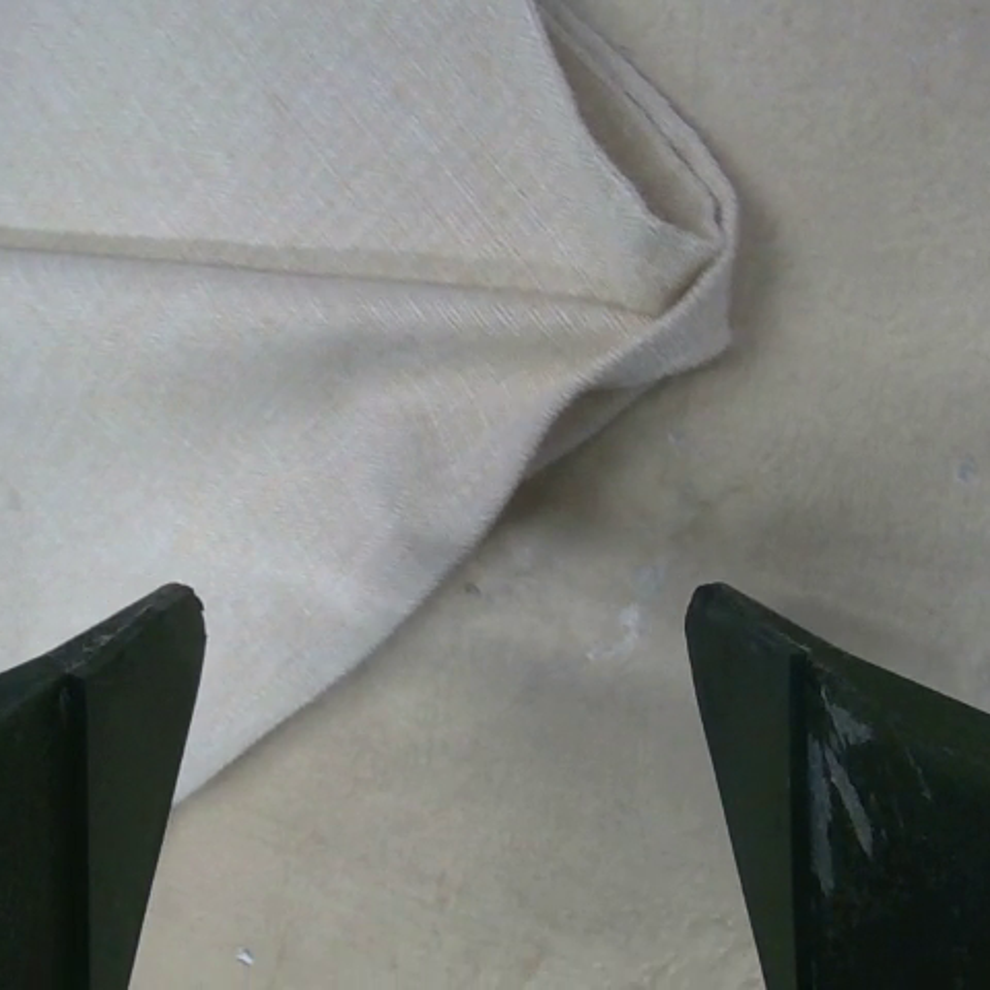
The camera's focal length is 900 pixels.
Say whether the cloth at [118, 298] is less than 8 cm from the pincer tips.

no

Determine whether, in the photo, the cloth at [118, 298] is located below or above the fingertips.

above

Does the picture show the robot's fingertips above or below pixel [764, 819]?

above

